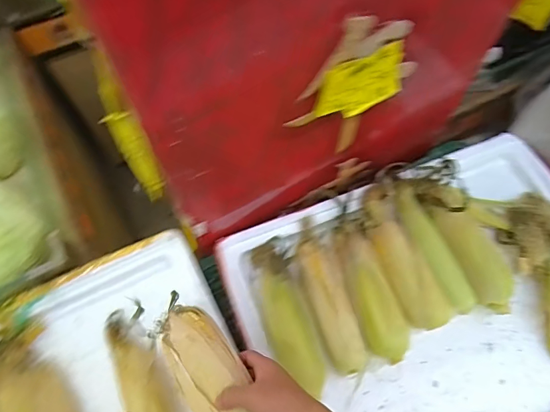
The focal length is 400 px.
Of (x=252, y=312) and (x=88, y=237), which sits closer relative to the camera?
(x=252, y=312)

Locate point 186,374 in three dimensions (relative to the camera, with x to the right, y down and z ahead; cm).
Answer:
(-10.2, 19.4, 46.1)

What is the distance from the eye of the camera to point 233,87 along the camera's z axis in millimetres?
382

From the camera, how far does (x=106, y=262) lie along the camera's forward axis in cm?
61.5

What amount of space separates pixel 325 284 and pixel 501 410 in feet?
0.997

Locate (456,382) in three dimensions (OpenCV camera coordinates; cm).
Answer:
(26.7, 26.1, 59.1)

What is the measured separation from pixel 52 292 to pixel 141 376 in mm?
193

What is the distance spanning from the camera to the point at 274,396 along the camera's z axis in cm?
43.2

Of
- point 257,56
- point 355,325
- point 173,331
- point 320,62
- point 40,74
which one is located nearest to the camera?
point 257,56

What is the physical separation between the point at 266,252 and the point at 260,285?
55 mm

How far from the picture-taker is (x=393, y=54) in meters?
0.465

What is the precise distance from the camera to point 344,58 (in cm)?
43.0

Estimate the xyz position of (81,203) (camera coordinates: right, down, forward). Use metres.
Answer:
(-0.370, -0.006, 0.763)

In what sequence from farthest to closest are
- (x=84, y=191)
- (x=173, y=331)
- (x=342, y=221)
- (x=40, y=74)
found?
1. (x=40, y=74)
2. (x=84, y=191)
3. (x=342, y=221)
4. (x=173, y=331)

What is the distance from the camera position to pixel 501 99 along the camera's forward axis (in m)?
0.812

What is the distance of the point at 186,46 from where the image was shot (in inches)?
12.32

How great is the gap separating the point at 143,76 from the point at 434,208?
518 mm

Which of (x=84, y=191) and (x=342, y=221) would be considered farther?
(x=84, y=191)

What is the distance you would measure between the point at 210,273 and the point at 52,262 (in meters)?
0.241

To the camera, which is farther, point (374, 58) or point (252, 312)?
point (252, 312)

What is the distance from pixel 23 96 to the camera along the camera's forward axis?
2.542 feet

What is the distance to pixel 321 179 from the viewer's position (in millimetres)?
691

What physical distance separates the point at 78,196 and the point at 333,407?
581 mm
